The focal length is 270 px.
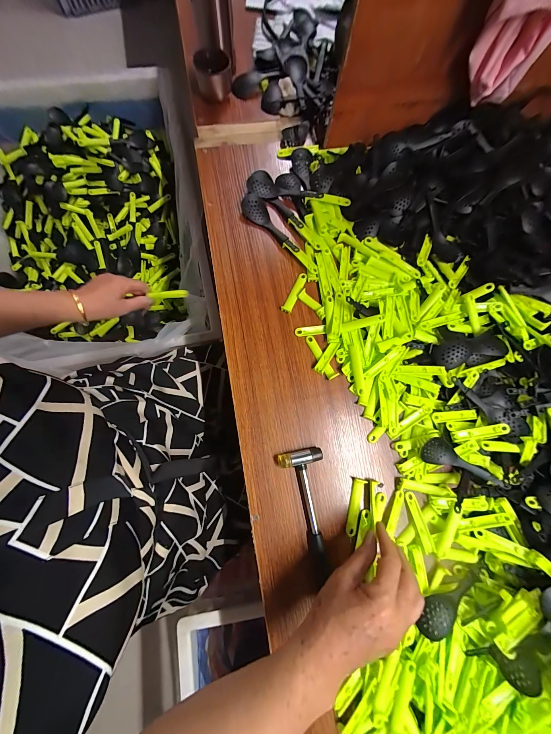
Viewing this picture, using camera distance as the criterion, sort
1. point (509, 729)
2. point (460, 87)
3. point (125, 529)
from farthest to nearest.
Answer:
point (460, 87), point (509, 729), point (125, 529)

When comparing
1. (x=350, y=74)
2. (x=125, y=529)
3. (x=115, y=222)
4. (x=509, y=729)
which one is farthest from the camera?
(x=115, y=222)

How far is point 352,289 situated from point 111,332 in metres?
0.715

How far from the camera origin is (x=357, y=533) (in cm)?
36.7

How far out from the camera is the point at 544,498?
0.366m

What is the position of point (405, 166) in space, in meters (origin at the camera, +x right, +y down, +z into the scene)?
(0.225, -0.348, 0.462)

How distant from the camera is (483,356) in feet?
1.316

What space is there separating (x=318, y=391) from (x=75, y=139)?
1.003m

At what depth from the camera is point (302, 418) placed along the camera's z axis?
1.291 feet

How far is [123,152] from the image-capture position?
0.780 metres

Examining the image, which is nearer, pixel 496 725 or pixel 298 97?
pixel 496 725

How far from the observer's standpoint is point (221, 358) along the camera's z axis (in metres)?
0.546

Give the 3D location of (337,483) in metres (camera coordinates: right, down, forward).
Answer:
(0.089, 0.167, 0.381)

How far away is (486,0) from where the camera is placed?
34.3cm

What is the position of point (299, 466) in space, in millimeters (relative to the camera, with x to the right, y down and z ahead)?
(34, 136, 367)

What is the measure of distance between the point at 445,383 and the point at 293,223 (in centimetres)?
35.3

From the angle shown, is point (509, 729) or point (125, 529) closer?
point (125, 529)

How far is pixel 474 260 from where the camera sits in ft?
1.448

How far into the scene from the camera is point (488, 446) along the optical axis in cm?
38.0

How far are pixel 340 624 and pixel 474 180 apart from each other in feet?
2.170

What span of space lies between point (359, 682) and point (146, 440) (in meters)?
0.406

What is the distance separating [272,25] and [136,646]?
3.915 ft

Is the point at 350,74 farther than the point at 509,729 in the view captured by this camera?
Yes
